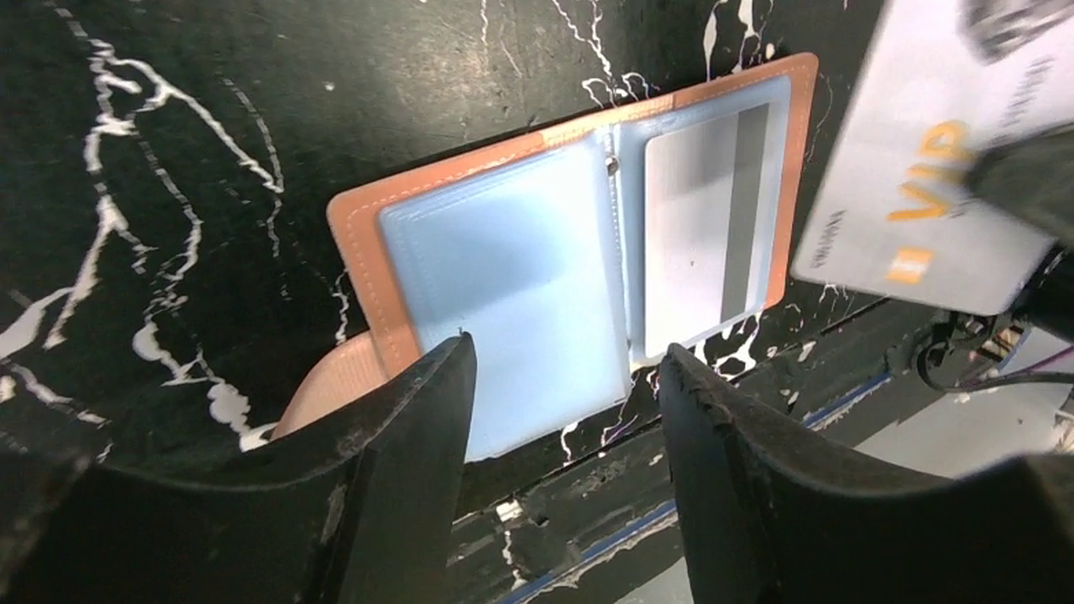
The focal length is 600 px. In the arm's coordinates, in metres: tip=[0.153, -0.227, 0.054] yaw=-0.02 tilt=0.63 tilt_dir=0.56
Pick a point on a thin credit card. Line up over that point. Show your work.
Thin credit card: pixel (1018, 46)
Spot straight below the gripper: (505, 289)
Error right in the image ≈ 0.080 m
Error up in the image ≈ 0.073 m
Image right, in the arm's axes = (cos(yaw), sin(yaw)) = (cos(-0.02), sin(-0.02)) = (1.000, -0.020)
Image up, in the arm's axes = (-sin(yaw), cos(yaw)) = (0.020, 1.000)
Move = error right · image right + error up · image up = 0.080 · (1.000, -0.020) + 0.073 · (0.020, 1.000) = (0.081, 0.071) m
Target = tip + move = (0.153, -0.227) + (0.081, 0.071) = (0.234, -0.156) m
Distance to move = √(0.081² + 0.071²) = 0.108 m
Already lined up (within 0.02 m)? 0.108 ≥ 0.02, so no
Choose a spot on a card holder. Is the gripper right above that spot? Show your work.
Card holder: pixel (585, 242)
Spot straight below the gripper: (505, 289)
Error right in the image ≈ 0.027 m
Error up in the image ≈ 0.009 m
Image right, in the arm's axes = (cos(yaw), sin(yaw)) = (cos(-0.02), sin(-0.02)) = (1.000, -0.020)
Image up, in the arm's axes = (-sin(yaw), cos(yaw)) = (0.020, 1.000)
Move = error right · image right + error up · image up = 0.027 · (1.000, -0.020) + 0.009 · (0.020, 1.000) = (0.027, 0.008) m
Target = tip + move = (0.153, -0.227) + (0.027, 0.008) = (0.180, -0.219) m
Distance to move = √(0.027² + 0.008²) = 0.028 m
Lined up (within 0.02 m)? 0.028 ≥ 0.02, so no
